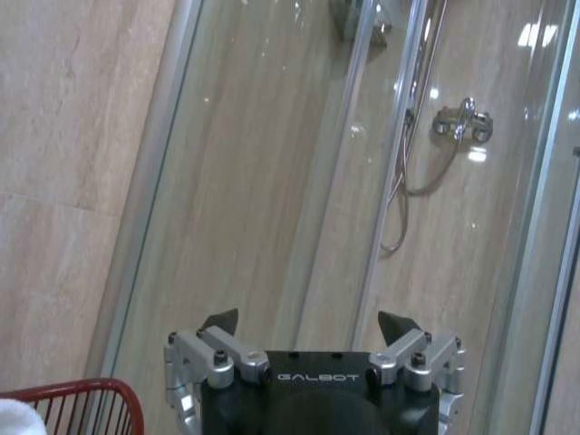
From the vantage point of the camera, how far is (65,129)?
46.4 centimetres

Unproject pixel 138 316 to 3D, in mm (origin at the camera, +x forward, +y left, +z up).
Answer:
(571, 298, -138)

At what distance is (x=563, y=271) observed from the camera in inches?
26.18

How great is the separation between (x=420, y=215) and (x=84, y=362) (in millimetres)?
1095

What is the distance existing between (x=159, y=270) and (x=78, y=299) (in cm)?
13.6

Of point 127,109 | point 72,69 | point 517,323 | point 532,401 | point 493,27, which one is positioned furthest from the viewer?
point 493,27

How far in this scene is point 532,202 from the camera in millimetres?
1030

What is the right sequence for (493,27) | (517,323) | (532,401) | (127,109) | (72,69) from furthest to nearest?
(493,27), (517,323), (532,401), (127,109), (72,69)

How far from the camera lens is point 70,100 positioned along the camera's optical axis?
1.517 feet

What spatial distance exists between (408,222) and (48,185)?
109.4 cm

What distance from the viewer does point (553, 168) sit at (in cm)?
100.4

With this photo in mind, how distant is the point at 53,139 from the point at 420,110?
119.9 centimetres

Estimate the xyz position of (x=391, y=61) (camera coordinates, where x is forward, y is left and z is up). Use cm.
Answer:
(51.5, -16.9, 20.8)

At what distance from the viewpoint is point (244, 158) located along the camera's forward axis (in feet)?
1.651

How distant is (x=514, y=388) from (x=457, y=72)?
2.929ft

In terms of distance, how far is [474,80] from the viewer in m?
1.166

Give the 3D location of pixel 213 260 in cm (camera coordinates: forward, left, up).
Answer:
(51.4, 13.8, -5.1)

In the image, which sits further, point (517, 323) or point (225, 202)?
point (517, 323)

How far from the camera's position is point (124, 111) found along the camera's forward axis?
53.9 cm

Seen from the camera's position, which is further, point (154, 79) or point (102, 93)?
point (154, 79)

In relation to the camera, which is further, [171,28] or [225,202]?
[171,28]

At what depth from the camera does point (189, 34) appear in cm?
60.4

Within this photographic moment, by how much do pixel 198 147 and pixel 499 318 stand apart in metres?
1.064
